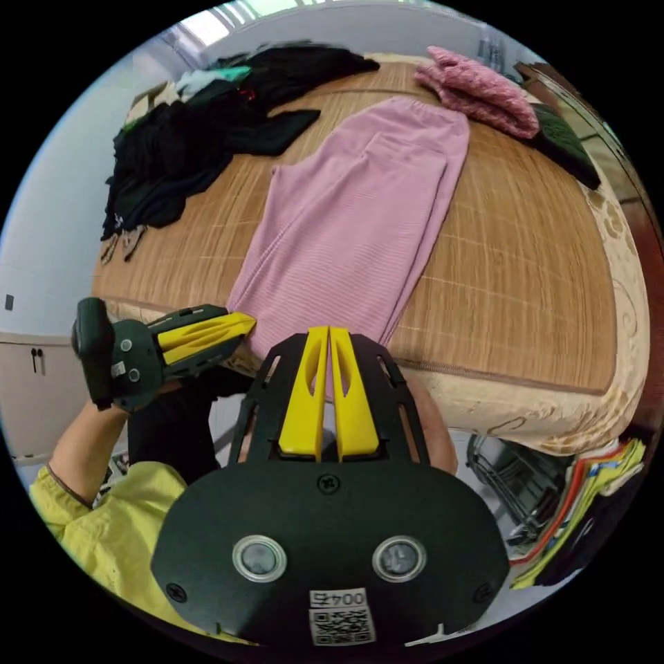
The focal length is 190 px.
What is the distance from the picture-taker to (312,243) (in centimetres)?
21.8

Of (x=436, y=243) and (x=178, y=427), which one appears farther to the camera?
(x=178, y=427)

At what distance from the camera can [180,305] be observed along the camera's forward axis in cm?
27.2

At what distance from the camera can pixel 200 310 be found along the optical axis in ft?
0.647

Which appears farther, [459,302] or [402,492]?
[459,302]

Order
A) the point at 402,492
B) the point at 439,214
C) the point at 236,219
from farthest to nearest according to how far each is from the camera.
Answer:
the point at 236,219, the point at 439,214, the point at 402,492

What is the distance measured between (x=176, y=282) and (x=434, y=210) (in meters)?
0.431

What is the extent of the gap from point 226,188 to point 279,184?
160mm

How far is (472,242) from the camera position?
0.191m

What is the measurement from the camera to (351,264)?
8.18 inches

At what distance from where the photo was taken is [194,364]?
166 millimetres

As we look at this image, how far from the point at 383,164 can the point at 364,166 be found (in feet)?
0.093

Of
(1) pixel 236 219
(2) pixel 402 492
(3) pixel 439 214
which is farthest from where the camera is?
(1) pixel 236 219

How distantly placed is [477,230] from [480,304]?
105 millimetres

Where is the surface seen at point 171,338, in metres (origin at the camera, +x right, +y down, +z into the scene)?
(-0.169, 0.003, 0.157)

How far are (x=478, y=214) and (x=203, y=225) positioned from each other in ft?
1.518

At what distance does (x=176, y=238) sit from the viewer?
30.0cm

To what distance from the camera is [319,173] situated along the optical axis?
225 mm

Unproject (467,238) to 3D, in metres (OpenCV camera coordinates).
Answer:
(0.171, -0.123, 0.192)

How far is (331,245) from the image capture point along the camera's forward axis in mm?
213

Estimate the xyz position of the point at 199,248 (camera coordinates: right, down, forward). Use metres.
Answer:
(-0.243, -0.157, 0.277)

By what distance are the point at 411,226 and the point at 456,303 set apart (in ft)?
0.332
